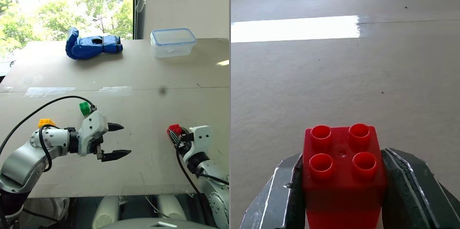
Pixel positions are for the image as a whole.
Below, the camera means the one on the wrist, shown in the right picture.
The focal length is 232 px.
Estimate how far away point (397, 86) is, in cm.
17.2
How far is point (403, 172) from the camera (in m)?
0.072
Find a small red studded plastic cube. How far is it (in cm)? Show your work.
Location: (341, 176)
Endpoints: (303, 177), (385, 177)
Size in the image = 385 − 303 = 82 px
Real size ≈ 2.9 cm
Distance = focal length × real size / size in the image = 232 × 2.9 / 82 = 8.2 cm
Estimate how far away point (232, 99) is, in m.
0.184
